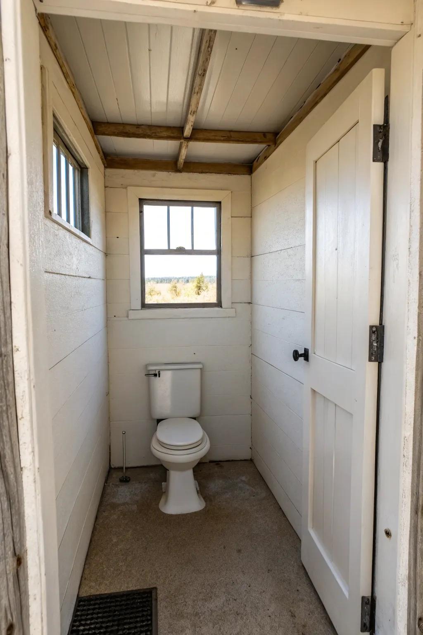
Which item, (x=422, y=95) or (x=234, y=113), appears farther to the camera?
(x=234, y=113)

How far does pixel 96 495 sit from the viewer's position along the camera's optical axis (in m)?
2.13

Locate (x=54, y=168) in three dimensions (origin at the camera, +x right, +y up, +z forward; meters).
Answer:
(-0.63, 0.60, 1.42)

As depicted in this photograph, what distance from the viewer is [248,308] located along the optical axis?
2.82m

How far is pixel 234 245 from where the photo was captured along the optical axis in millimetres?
2781

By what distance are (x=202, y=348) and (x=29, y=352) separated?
6.81ft

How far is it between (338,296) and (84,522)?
5.33 ft

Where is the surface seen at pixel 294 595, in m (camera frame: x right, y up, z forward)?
(0.37, -1.25, 1.59)

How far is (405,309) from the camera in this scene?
98cm

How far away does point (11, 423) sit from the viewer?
2.33 feet

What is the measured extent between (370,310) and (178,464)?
157 cm

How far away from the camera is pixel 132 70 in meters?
1.58

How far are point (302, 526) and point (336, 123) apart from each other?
5.95 ft

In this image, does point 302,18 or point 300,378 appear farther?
point 300,378

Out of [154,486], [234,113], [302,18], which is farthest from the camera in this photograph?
[154,486]

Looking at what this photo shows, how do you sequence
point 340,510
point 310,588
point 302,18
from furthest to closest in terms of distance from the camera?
1. point 310,588
2. point 340,510
3. point 302,18

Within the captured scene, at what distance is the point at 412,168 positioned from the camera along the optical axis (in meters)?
0.95

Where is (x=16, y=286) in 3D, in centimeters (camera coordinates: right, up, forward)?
(-39, 6, 72)

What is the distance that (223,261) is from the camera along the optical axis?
108 inches

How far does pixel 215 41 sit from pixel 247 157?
50.9 inches

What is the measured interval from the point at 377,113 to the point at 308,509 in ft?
5.29

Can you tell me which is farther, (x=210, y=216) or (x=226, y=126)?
(x=210, y=216)

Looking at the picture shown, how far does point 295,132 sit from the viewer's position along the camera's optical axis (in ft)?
6.40
